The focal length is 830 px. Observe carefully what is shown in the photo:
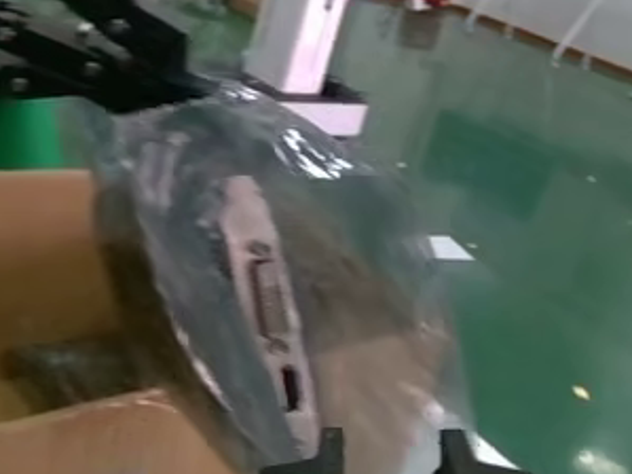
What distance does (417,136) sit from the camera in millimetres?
4165

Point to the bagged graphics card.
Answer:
[261, 312]

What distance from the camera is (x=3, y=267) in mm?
576

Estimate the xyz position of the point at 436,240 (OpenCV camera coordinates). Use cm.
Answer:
(44.2, 0.7, 304.1)

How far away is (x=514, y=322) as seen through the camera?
260.7 cm

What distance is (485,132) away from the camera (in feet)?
15.025

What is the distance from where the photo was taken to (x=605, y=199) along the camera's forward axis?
402.7cm

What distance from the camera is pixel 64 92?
0.258m

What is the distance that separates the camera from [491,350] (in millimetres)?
2414

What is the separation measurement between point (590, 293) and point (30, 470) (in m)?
2.842

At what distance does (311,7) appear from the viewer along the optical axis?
3120 mm

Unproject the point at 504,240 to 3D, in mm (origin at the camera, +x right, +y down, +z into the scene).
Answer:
(731, 9, 3212)

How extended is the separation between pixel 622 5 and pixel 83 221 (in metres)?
6.495
